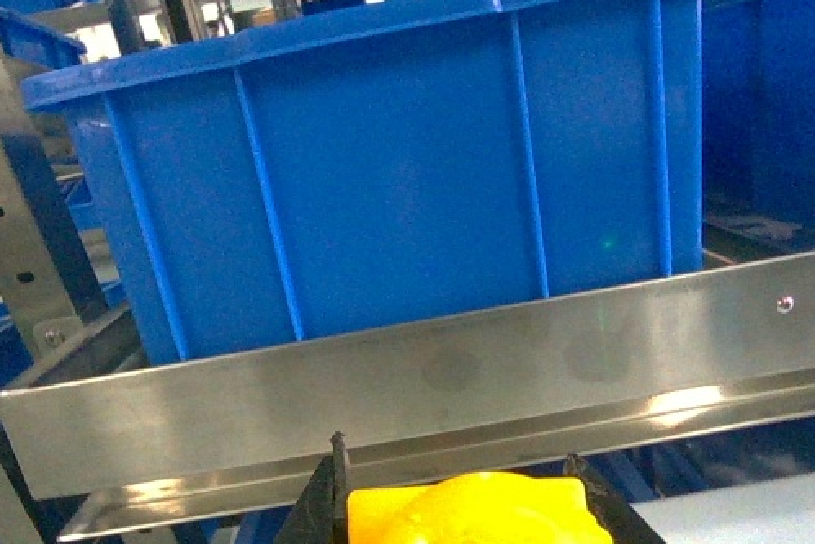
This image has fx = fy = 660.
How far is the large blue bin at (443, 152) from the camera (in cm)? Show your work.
Real size ≈ 30.4 cm
Edges: (102, 217), (698, 105)
Size in the image = √((698 - 102)² + (217 - 105)²) = 606 px
Distance from the camera = focal length · real size / size in the image = 660 · 30.4 / 606 = 33.1 cm
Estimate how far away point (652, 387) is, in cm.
36.9
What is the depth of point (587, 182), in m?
0.33
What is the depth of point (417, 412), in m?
0.37
